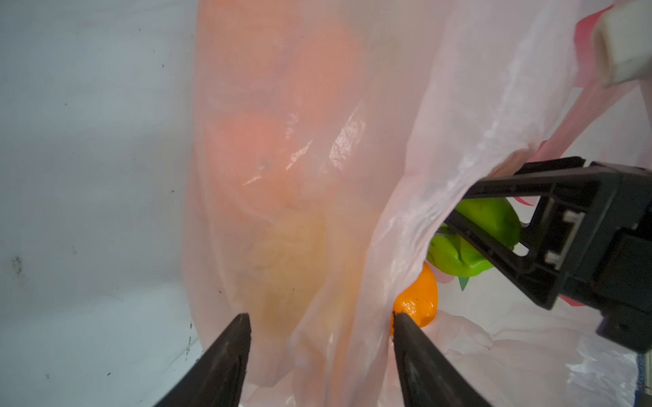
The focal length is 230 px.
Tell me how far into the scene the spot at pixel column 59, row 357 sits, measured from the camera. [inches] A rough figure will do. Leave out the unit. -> 5
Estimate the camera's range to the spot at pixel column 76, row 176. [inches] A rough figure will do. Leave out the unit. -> 6
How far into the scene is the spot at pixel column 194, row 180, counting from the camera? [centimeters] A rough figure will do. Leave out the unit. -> 17
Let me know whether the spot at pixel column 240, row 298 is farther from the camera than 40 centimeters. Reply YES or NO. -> NO.
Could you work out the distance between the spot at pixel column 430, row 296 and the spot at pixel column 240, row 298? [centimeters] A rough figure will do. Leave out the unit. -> 13
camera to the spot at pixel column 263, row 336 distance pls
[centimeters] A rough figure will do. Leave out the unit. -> 16
